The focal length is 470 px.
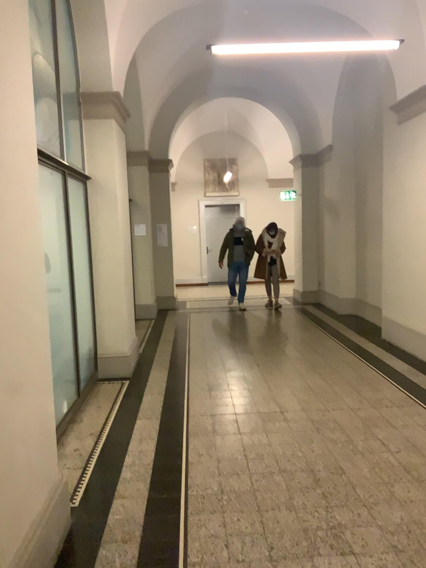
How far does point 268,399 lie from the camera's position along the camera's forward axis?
431 centimetres

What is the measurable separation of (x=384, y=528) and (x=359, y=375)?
2497 mm

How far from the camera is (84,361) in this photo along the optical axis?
4855 mm

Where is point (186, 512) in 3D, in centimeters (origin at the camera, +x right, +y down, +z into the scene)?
(-14, 132, 266)

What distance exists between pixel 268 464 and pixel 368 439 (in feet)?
2.71

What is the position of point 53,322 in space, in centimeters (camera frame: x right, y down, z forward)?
(-129, 36, 384)

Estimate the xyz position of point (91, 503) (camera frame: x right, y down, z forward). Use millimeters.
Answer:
(-705, 1315, 2754)

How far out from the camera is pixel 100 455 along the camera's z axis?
11.0 ft

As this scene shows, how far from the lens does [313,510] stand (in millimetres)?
2635

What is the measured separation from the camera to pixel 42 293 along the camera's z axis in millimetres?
2137

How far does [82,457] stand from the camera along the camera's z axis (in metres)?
3.32

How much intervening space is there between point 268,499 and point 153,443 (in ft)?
3.53

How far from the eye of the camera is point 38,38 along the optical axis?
359 centimetres

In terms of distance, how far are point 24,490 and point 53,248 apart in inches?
85.9

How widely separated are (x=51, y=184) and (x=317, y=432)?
9.34ft

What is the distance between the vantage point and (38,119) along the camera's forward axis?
149 inches

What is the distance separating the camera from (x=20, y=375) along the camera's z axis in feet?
6.59
